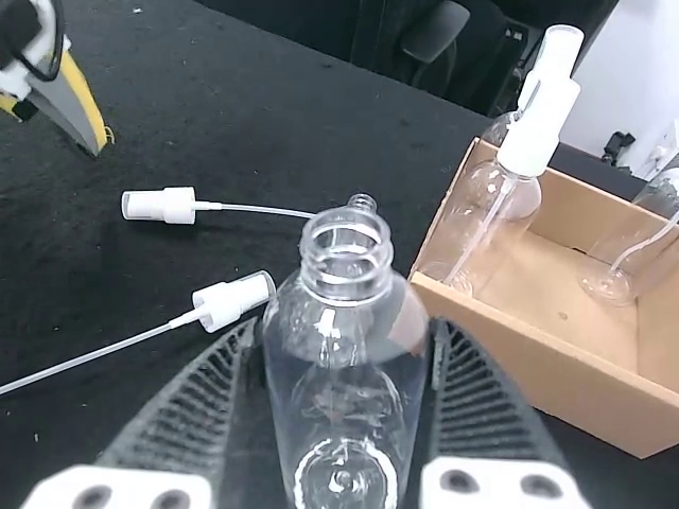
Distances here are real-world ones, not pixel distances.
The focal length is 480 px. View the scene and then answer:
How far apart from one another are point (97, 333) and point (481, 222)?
8.56 inches

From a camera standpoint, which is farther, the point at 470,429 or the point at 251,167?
the point at 251,167

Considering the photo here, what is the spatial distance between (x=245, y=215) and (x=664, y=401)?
10.30 inches

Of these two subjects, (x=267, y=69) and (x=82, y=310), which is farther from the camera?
(x=267, y=69)

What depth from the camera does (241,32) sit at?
488 millimetres

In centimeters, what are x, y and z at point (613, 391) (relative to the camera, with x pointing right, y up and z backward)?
(14.0, -7.1, -24.2)

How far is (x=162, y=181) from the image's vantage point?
0.341m

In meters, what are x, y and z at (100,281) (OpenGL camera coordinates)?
(-0.137, -0.019, -0.283)

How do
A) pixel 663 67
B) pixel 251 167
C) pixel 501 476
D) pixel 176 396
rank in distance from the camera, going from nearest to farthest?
pixel 501 476 < pixel 176 396 < pixel 251 167 < pixel 663 67

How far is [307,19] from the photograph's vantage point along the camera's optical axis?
0.845 m

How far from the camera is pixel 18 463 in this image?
21.7 centimetres

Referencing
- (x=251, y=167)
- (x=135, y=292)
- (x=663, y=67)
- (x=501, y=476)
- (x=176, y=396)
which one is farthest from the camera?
(x=663, y=67)

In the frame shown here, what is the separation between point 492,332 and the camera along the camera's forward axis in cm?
24.4

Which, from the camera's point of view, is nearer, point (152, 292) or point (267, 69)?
point (152, 292)

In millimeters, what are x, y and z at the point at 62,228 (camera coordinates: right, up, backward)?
(-170, 13, -301)

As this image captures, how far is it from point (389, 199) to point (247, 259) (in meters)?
0.123

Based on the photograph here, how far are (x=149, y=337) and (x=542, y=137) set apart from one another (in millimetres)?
226

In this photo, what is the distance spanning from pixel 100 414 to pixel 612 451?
27.4 cm

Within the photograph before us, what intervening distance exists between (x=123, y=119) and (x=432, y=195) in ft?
0.820

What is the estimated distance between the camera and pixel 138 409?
24.1 centimetres

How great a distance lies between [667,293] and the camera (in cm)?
31.3

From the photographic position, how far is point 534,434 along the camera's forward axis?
0.085 m

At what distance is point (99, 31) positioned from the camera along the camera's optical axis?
450 millimetres
